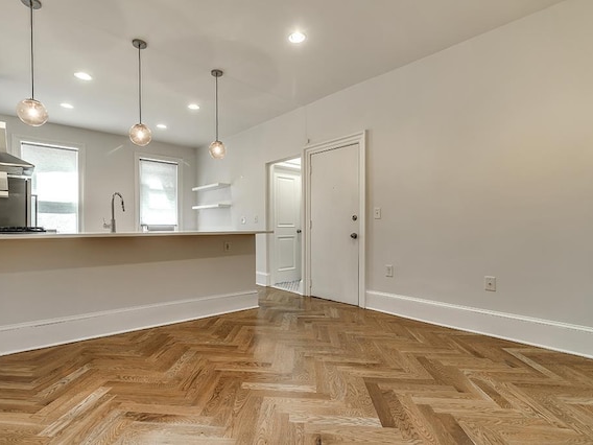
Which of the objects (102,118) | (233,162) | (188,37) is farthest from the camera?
(233,162)

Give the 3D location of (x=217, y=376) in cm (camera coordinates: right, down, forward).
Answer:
(-52, 101, 206)

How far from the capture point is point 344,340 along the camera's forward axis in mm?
2742

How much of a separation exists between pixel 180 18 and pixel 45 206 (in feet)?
13.9

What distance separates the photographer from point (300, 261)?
19.0ft

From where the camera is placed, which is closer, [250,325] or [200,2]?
[200,2]

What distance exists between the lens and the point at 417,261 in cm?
336

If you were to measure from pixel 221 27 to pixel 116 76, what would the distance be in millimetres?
1629

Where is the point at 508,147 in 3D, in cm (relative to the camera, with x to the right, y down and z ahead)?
(184, -64, 276)

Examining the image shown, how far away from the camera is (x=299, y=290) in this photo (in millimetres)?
4771

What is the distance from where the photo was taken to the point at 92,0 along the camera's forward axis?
2.37 metres

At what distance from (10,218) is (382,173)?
4586mm

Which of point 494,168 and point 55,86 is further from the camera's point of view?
point 55,86

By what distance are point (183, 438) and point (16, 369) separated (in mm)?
1548

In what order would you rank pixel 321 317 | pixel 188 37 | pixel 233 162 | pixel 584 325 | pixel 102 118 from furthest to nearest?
pixel 233 162 > pixel 102 118 > pixel 321 317 > pixel 188 37 > pixel 584 325

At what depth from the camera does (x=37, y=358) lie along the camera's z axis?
2307 millimetres

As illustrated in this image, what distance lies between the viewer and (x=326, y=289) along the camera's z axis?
429 centimetres

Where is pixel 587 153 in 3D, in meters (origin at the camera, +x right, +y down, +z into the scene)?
(2.18, -0.52, 2.41)

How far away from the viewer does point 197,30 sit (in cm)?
277

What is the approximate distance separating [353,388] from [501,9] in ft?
10.1

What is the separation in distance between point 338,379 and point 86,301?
7.48 ft

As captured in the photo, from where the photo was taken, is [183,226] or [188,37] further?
[183,226]

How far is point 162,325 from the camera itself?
3.13m
